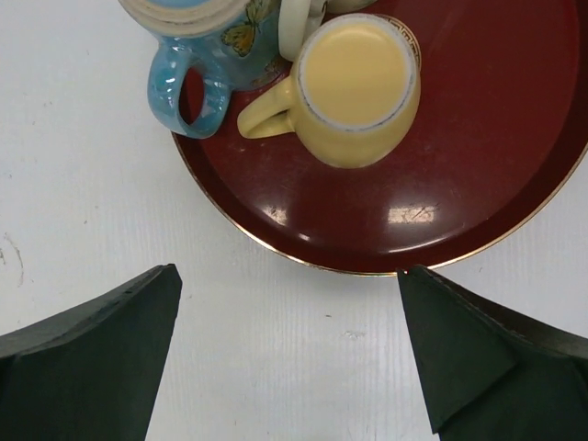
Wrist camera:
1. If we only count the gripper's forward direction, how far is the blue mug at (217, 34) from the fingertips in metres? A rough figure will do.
0.11
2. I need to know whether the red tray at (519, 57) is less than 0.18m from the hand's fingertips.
nope
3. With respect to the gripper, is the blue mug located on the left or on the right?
left
